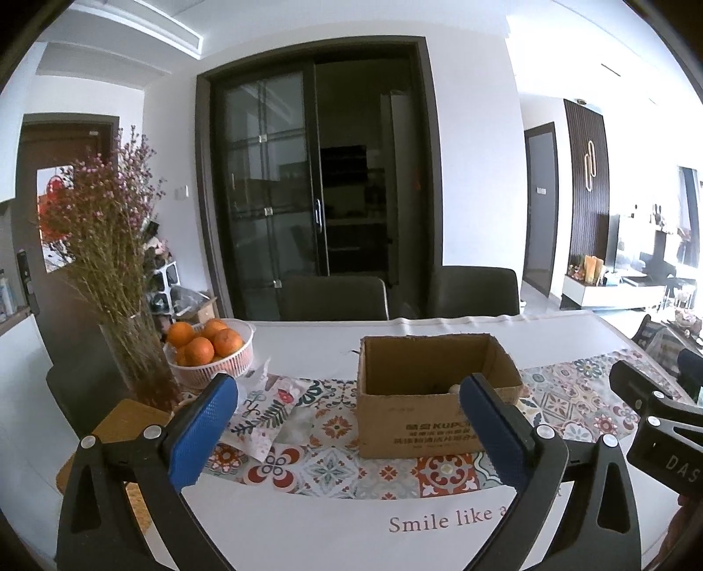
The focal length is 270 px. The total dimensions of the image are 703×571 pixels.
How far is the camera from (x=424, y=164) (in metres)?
1.522

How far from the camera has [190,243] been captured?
1.681 m

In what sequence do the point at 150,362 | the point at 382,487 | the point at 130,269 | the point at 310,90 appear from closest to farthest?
the point at 382,487 < the point at 130,269 < the point at 150,362 < the point at 310,90

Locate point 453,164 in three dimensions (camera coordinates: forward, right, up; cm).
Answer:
(136.2, 61.4, 78.4)

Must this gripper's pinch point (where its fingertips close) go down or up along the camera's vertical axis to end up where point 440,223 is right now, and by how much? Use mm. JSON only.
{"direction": "up", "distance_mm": 482}

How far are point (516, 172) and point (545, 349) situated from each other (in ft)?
4.246

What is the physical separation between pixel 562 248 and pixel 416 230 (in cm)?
198.7

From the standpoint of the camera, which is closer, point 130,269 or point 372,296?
point 130,269

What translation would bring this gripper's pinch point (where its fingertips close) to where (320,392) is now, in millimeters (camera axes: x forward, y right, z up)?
(424, -59, -166)

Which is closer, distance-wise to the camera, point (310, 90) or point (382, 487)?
point (382, 487)

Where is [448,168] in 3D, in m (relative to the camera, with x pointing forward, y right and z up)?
(1.373, 0.583, 0.761)

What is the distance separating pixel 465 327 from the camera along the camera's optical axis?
76.5 centimetres

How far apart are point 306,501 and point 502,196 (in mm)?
1759

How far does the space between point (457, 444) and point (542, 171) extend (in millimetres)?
3830

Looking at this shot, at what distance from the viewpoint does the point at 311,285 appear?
0.930 m

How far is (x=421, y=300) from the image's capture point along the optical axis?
193.4 cm

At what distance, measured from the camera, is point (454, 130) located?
4.199 ft

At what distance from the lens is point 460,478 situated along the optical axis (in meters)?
0.321

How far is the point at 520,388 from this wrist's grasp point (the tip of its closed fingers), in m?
0.300

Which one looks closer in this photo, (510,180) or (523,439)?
(523,439)

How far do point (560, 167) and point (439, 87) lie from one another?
196.9 centimetres

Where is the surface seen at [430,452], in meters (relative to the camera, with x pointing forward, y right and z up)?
(0.363, 0.129, -0.242)

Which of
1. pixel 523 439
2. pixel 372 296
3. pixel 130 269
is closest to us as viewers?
pixel 523 439

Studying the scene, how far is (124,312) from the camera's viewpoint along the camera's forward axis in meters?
0.358

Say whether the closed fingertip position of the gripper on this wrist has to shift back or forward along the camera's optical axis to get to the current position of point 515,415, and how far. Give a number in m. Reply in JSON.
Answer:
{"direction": "back", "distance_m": 0.058}

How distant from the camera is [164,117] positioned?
130.3cm

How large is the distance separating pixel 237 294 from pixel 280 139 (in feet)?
3.824
